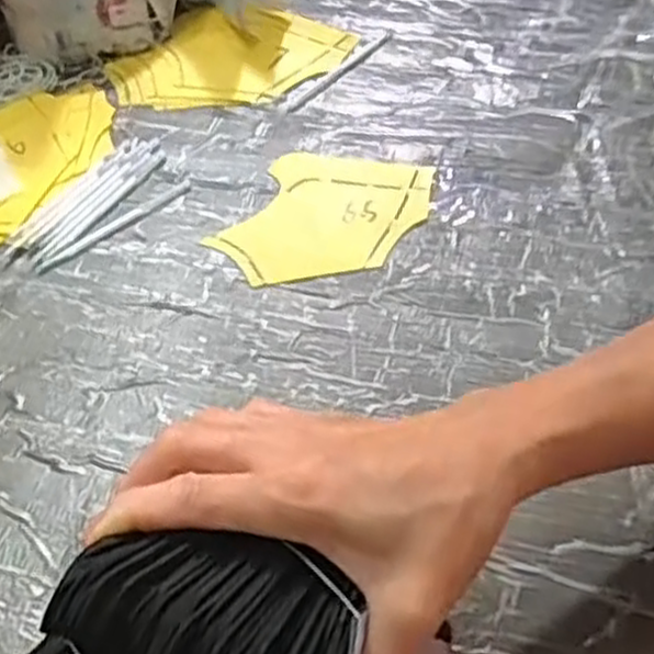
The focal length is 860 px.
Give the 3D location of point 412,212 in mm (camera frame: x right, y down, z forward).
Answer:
(51, -71, 531)

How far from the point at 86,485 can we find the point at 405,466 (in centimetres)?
19.3

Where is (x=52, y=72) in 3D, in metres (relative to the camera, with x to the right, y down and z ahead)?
(-0.204, -0.189, 0.603)

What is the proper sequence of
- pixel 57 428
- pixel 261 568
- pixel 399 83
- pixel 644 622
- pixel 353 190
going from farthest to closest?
pixel 399 83 → pixel 353 190 → pixel 57 428 → pixel 644 622 → pixel 261 568

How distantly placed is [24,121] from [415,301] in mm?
300

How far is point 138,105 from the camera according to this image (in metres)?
0.590

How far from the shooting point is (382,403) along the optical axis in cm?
46.2

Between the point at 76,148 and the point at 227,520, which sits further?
the point at 76,148

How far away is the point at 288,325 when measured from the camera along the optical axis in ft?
1.602

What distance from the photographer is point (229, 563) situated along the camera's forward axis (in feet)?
1.014

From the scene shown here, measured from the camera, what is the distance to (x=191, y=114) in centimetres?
58.3

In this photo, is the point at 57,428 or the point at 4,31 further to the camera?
the point at 4,31

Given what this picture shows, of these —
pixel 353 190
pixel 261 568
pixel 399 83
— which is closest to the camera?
pixel 261 568

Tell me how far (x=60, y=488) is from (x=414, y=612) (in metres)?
0.208

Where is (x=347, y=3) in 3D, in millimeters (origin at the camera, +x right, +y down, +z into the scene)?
(16, -251, 650)

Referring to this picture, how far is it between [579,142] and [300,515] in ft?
1.163

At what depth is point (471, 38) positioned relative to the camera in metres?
0.621

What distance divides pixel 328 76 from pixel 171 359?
250mm

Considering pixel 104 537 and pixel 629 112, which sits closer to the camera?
pixel 104 537

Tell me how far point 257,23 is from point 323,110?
4.09 inches

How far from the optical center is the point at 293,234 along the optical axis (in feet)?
1.719

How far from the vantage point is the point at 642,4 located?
63.2 cm

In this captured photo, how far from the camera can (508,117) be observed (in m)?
0.574
